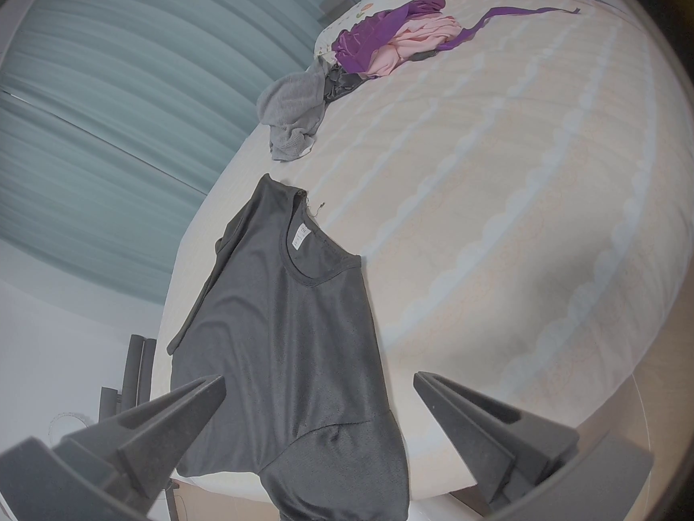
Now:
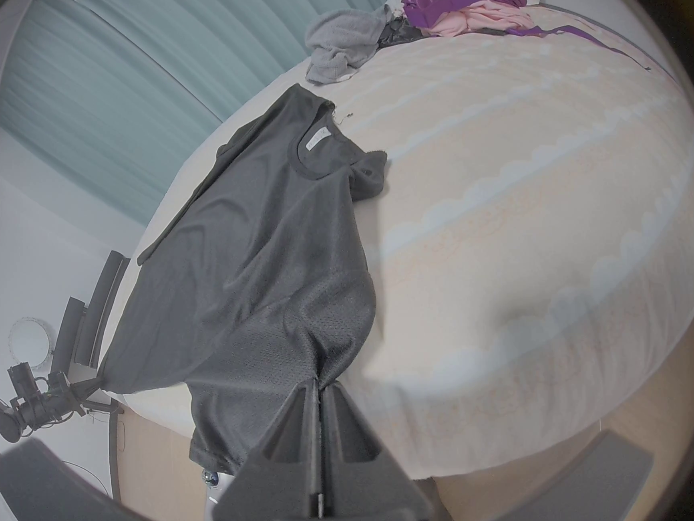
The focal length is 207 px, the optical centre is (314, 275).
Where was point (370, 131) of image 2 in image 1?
[344, 224]
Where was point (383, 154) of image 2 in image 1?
[361, 258]
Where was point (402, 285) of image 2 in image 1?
[395, 376]
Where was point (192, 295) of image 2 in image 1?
[237, 390]
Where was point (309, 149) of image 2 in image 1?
[296, 248]
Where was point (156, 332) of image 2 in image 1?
[212, 422]
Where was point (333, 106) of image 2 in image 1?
[305, 193]
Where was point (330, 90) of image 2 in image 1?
[297, 170]
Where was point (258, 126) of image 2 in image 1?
[244, 220]
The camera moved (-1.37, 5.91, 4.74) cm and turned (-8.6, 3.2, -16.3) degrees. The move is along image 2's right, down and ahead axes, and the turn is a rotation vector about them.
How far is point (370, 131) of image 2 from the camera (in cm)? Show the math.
In image 1: (344, 224)
Lens distortion: too large to triangulate
Depth by eye ≈ 17.1 cm
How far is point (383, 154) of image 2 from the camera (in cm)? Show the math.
In image 1: (361, 258)
Lens distortion: too large to triangulate
Depth by eye ≈ 14.2 cm
